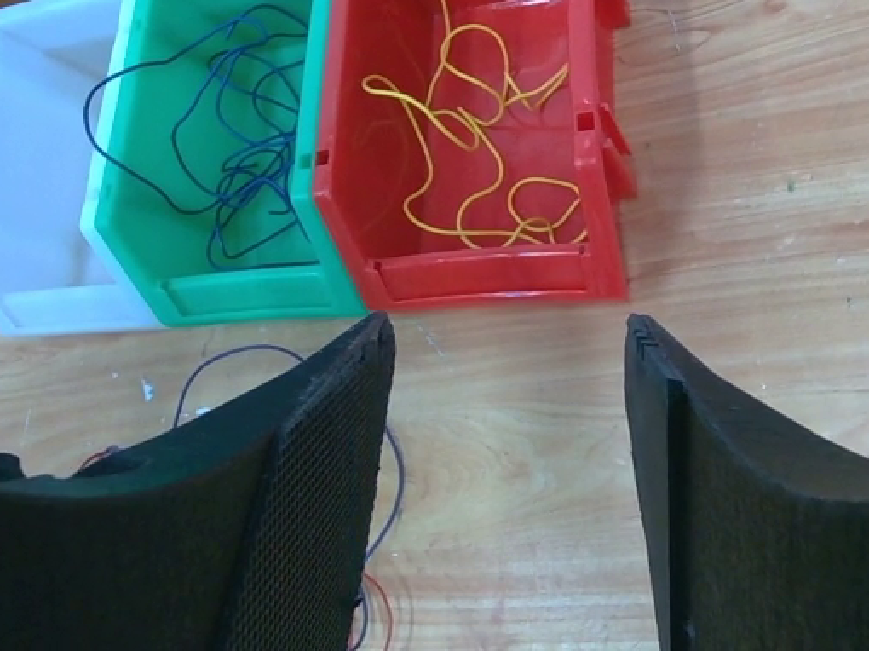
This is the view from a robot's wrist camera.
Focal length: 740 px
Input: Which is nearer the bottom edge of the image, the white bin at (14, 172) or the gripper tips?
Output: The gripper tips.
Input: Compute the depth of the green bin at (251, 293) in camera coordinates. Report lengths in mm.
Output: 347 millimeters.
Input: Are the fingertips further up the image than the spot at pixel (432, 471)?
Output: Yes.
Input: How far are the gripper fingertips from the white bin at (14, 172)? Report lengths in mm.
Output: 403 millimeters.
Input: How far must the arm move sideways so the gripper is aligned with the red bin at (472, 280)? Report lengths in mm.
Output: Left 23 millimeters.
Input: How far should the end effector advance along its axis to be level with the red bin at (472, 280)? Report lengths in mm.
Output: 106 millimeters.
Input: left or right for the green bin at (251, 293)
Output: Left.
